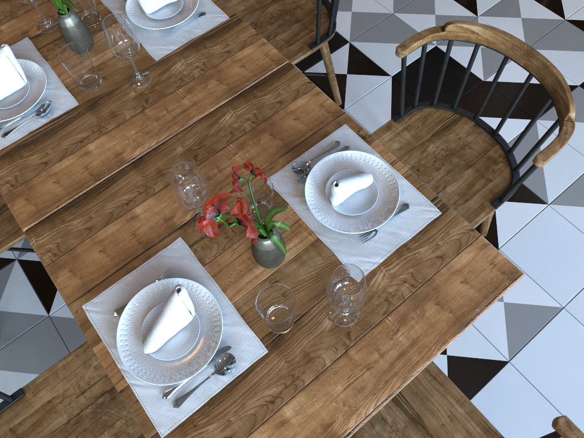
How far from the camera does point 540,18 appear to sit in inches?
100

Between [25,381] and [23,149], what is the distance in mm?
944

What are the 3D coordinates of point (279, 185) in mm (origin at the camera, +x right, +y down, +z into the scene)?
(-32, -30, 1279)

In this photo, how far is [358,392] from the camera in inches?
40.9

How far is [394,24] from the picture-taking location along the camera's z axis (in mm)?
2575

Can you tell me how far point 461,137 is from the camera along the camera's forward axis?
1663mm

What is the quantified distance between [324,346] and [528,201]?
4.48 feet

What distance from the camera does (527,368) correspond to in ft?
5.79

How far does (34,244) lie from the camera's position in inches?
48.7

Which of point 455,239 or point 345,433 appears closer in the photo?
point 345,433

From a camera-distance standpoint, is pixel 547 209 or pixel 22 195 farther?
pixel 547 209

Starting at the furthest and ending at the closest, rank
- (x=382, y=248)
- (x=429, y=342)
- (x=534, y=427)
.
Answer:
(x=534, y=427) > (x=382, y=248) > (x=429, y=342)

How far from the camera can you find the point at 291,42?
1905 millimetres

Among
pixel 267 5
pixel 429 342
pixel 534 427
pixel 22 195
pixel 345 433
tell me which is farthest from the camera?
pixel 267 5

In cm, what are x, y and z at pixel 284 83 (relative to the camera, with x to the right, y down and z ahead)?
(-2, -32, 144)

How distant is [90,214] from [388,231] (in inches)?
29.0

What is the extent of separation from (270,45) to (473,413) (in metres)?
1.15

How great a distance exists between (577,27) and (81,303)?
8.44 ft

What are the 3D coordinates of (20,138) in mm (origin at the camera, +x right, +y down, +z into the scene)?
(-748, -161, 1391)

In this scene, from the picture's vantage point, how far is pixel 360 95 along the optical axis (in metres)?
2.37

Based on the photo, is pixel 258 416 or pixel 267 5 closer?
pixel 258 416

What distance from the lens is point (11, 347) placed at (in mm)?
1888

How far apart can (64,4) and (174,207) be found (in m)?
0.62
